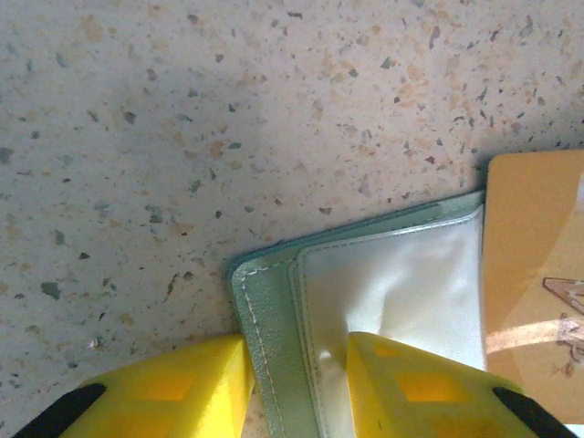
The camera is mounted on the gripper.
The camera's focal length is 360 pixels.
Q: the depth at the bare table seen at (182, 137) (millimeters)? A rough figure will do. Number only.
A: 75
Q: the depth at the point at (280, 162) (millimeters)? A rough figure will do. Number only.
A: 82
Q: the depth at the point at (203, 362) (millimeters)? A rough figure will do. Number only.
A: 72
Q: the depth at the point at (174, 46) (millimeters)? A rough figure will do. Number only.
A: 71
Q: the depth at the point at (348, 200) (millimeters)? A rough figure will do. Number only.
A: 89
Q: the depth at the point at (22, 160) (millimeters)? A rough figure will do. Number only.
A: 69
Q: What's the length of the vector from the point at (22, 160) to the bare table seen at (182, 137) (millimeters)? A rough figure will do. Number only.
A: 31
